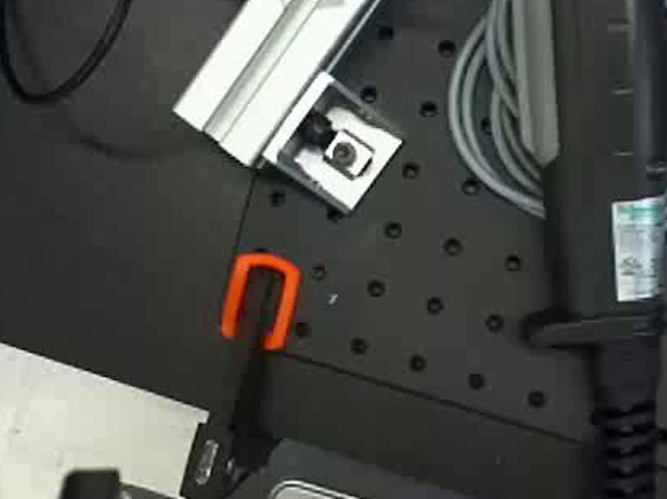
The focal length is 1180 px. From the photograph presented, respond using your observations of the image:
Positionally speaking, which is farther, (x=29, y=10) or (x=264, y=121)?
(x=29, y=10)

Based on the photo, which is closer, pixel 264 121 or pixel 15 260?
pixel 264 121

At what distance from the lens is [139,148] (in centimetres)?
53.5

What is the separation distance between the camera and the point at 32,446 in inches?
54.43

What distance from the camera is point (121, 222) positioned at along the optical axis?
1.760ft

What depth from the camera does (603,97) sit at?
44.6cm

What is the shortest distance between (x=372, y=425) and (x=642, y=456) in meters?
0.113

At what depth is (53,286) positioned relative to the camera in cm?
54.3

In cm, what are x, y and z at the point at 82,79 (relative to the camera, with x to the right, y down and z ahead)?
(-11.3, -7.6, 53.1)

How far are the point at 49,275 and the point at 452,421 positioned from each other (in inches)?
7.76

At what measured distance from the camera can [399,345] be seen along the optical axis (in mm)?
509

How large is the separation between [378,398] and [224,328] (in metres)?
0.074

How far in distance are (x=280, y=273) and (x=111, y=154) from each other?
0.323 feet

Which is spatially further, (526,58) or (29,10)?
(29,10)

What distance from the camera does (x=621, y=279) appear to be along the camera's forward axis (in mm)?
454

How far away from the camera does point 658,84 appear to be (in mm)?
452

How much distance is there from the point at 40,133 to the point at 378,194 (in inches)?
6.29

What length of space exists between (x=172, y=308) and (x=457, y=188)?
0.138 metres

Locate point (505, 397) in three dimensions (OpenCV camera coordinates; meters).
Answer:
(0.072, 0.063, 0.501)

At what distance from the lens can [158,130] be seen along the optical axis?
1.750 feet

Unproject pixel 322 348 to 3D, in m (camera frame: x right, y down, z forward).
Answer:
(-0.005, 0.044, 0.515)
